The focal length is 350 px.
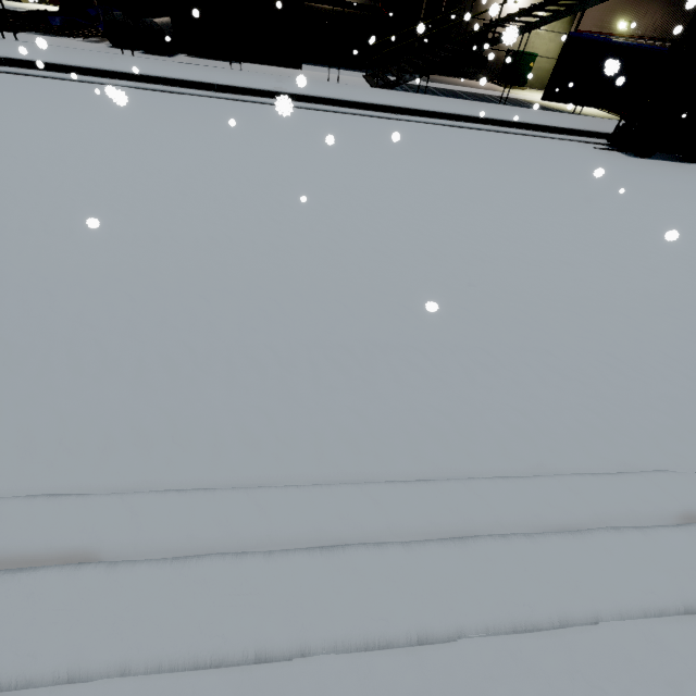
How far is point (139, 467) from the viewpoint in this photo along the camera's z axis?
2.05 meters

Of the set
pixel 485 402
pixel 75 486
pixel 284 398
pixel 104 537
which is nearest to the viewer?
pixel 104 537

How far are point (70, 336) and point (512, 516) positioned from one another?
3.37m

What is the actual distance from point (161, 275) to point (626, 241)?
6.58m

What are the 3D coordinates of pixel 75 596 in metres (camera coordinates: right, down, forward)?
(-1.08, 0.98, 1.38)

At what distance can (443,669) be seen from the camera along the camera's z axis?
137cm

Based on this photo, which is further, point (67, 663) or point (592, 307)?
point (592, 307)

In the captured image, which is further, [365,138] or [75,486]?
[365,138]

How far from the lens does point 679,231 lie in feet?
20.0

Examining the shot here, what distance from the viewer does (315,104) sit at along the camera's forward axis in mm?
9703

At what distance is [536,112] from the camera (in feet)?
40.6

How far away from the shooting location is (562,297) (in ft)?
13.1

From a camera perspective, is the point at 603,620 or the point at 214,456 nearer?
the point at 603,620

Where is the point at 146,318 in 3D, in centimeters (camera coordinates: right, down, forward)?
(-172, -25, 296)

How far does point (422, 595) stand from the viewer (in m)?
1.50

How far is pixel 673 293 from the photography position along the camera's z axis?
4422 mm

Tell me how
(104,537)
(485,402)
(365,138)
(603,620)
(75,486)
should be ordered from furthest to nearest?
(365,138)
(485,402)
(75,486)
(104,537)
(603,620)

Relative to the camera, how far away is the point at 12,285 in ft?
10.0

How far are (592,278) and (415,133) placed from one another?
6.73m

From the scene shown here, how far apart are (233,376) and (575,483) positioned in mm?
2437

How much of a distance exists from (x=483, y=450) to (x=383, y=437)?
0.70 meters

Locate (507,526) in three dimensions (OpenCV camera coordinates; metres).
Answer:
(0.90, 1.02, 1.97)

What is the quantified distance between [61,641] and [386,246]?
13.8ft
